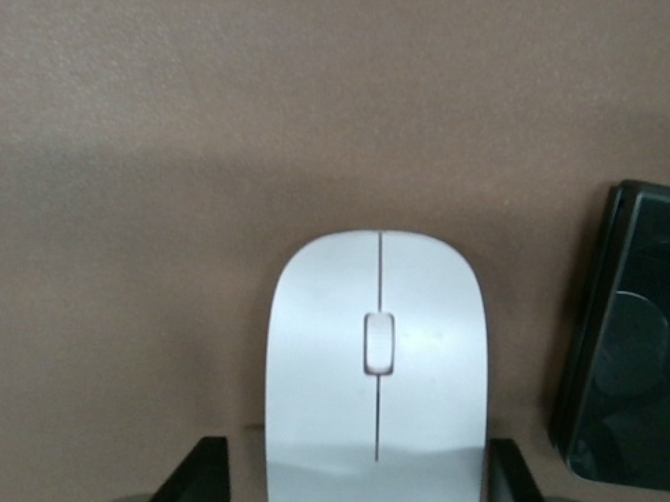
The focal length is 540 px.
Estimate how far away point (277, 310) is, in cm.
13.2
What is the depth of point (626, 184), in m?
0.139
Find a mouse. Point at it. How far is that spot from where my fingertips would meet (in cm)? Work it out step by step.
Where the fingertips would meet: at (358, 482), depth ≈ 16.4 cm
Mouse: at (377, 360), depth ≈ 13.1 cm
Forward = object depth − fingertip depth = 13.1 − 16.4 = -3.3 cm
Right of the fingertips ≈ 0.7 cm
Down from the fingertips ≈ -4.3 cm
Distance = √(forward² + right² + down²) = √((-3.3)² + 0.7² + (-4.3)²) = 5.5 cm
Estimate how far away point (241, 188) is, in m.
0.143
